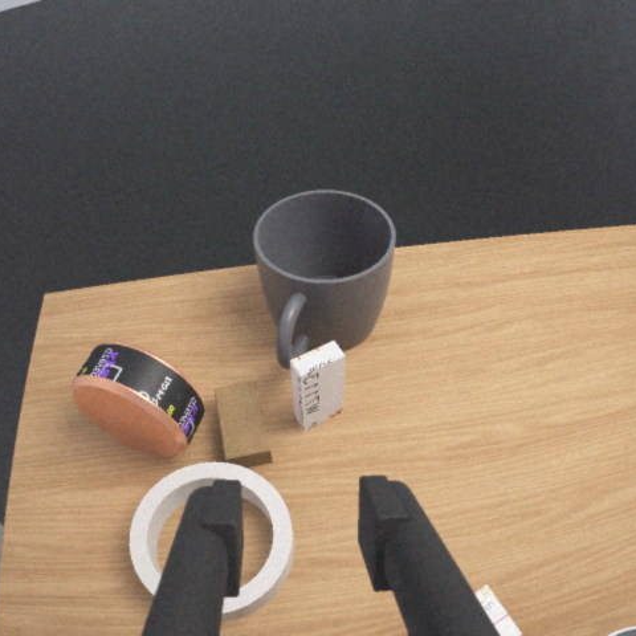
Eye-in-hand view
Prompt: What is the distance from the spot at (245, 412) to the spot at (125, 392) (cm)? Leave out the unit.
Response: 9.1

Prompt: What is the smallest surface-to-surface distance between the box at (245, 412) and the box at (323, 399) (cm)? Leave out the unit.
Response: 2.2

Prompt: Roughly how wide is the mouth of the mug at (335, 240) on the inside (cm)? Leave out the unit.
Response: 9.3

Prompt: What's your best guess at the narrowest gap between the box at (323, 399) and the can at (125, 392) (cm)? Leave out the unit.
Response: 5.7

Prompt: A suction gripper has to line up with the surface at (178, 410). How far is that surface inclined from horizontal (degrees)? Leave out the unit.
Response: 64

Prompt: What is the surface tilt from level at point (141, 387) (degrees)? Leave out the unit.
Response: 27

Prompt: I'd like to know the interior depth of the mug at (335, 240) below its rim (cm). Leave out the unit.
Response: 8.1

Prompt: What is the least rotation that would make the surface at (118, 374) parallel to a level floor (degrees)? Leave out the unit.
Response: 5

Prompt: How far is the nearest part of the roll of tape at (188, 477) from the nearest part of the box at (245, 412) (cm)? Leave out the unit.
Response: 0.5

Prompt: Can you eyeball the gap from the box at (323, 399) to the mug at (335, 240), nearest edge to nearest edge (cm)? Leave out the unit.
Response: 1.5

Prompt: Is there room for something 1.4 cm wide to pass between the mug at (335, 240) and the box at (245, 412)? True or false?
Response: True

